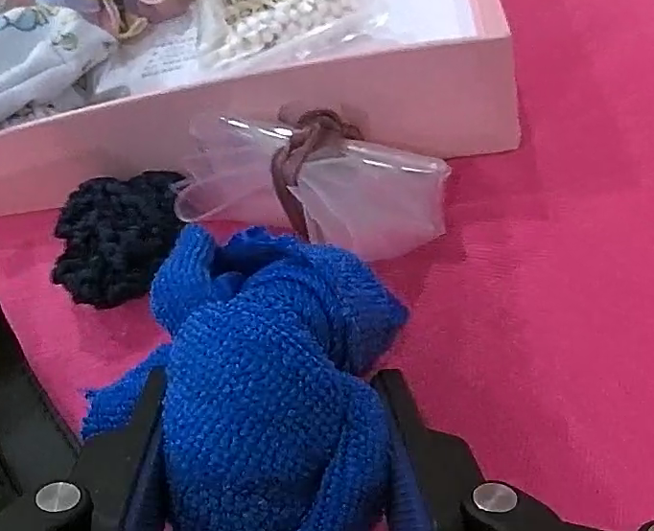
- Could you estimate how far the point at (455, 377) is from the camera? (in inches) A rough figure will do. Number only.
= 6
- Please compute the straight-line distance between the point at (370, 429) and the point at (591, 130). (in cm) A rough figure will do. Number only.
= 14
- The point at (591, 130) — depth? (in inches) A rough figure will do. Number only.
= 7
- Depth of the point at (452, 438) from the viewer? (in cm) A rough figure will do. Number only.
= 9
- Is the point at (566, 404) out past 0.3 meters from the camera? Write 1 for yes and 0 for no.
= 0
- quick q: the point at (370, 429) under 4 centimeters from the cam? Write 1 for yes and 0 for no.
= 0
